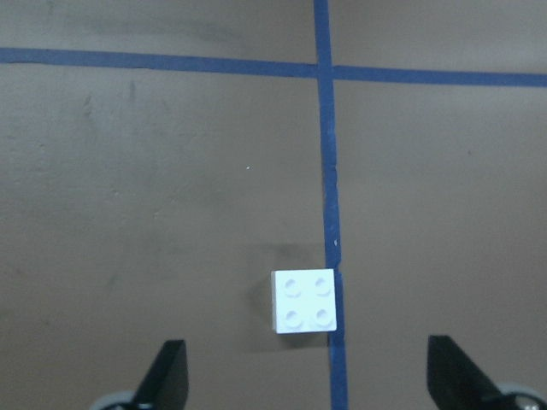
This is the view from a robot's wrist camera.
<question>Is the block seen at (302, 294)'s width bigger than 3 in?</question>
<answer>no</answer>
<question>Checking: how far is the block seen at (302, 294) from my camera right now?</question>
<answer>roughly 211 mm</answer>
